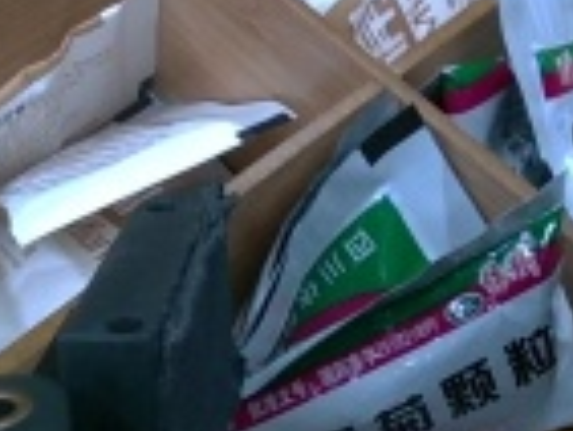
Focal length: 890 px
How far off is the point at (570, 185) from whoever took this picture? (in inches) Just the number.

4.8

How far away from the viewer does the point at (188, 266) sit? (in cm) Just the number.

8.2

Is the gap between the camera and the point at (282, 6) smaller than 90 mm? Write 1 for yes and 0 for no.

0

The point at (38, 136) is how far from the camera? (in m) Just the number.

0.165

